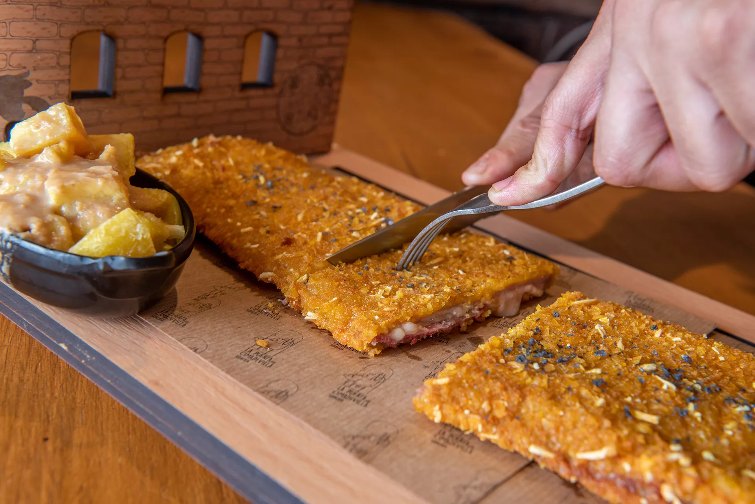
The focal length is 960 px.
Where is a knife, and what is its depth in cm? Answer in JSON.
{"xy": [408, 228], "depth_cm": 45.9}
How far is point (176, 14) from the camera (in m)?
0.509
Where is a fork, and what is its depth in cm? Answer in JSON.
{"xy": [479, 213], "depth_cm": 44.5}
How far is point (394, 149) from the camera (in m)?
0.674
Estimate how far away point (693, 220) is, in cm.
62.3
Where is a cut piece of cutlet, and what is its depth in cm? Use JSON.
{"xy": [328, 221], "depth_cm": 47.4}
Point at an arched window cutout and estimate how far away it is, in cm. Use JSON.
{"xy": [92, 65], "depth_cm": 68.7}
